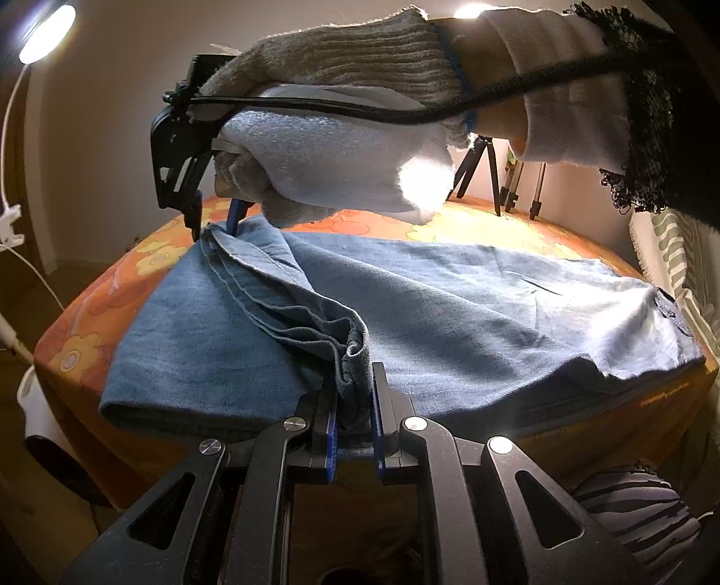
In this image, the depth of point (551, 183) is roughly 57.4 cm.
Point (497, 233) is at a depth of 42.4 cm.
The distance from the camera to point (299, 461) is 6.5 cm.
The camera depth at point (314, 438) is 7.2 cm.
The camera is separated from point (440, 448) by 6.2 cm.
